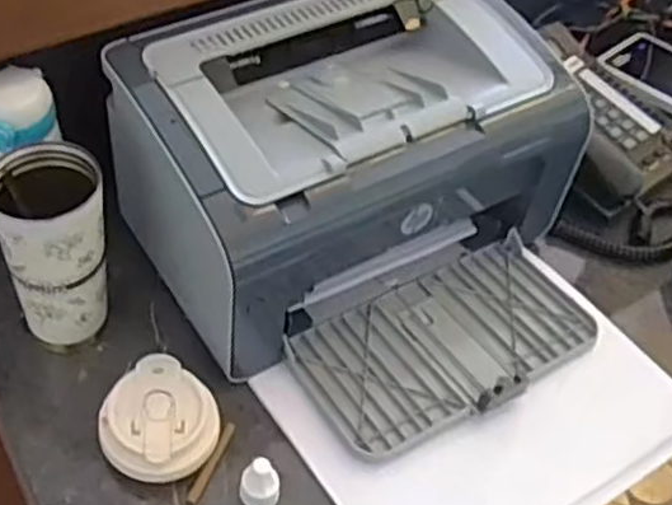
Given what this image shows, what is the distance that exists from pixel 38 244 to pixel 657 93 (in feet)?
2.271

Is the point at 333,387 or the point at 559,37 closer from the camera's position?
the point at 333,387

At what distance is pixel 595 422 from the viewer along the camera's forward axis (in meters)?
0.657

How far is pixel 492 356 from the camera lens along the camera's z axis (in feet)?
2.238

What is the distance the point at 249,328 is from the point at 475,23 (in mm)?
330

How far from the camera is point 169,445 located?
1.889 feet

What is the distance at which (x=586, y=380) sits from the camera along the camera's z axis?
67.9 cm

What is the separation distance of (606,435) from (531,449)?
60 millimetres

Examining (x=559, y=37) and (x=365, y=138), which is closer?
(x=365, y=138)

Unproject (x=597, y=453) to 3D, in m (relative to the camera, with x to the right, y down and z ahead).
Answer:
(0.186, 0.145, 0.640)

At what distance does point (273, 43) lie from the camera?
0.667 meters

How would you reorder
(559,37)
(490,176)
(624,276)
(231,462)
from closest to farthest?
(231,462) < (490,176) < (624,276) < (559,37)

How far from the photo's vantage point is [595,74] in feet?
2.970

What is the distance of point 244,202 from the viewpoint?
0.565 meters

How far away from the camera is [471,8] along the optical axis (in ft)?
2.367

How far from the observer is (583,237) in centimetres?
80.8

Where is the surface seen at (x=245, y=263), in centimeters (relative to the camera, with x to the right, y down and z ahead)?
(-6.4, 0.7, 56.1)

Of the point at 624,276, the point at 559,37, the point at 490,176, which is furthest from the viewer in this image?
the point at 559,37

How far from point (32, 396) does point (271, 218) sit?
0.791 feet

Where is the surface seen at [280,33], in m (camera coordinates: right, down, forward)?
(-0.048, -0.183, 0.669)

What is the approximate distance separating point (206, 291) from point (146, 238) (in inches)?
4.76

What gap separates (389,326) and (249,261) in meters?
0.177

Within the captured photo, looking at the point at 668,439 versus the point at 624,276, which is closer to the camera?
the point at 668,439
